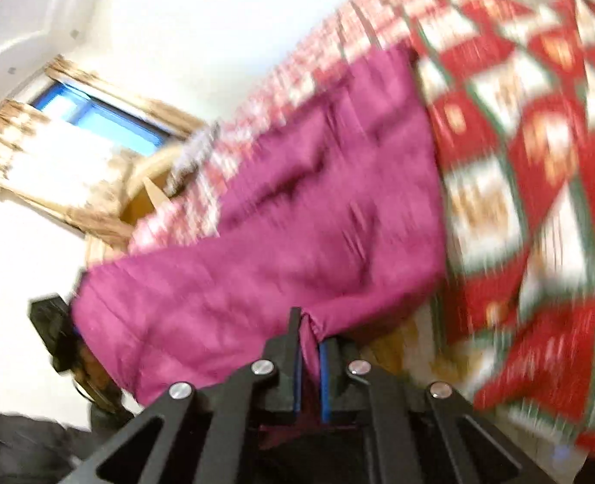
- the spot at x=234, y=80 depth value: 221 centimetres
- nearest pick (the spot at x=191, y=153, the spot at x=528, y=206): the spot at x=528, y=206
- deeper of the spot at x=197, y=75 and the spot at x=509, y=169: the spot at x=197, y=75
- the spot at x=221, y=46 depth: 191 centimetres
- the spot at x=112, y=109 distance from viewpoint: 179 centimetres
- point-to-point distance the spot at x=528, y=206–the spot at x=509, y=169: 4 centimetres
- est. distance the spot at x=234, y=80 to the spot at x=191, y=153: 112 centimetres
